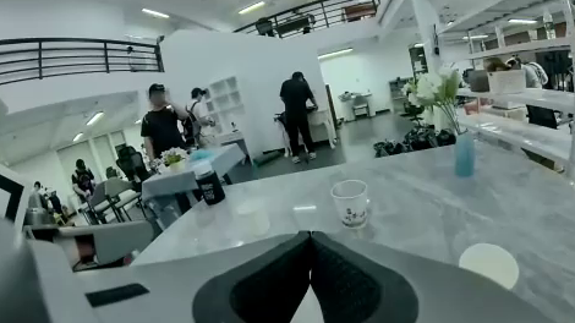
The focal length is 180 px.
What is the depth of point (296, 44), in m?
3.555
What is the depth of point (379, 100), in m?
5.412
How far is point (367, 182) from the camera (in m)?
0.545
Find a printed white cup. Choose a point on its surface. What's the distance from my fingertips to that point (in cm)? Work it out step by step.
Where the fingertips would meet: pixel (299, 231), depth ≈ 10.7 cm
Printed white cup: pixel (349, 202), depth ≈ 34.5 cm
Ahead = object depth − fingertip depth = 34.5 − 10.7 = 23.8 cm
Right of the fingertips ≈ 8.1 cm
Down from the fingertips ≈ 5.9 cm
Total distance = √(ahead² + right² + down²) = √(23.8² + 8.1² + 5.9²) = 25.8 cm
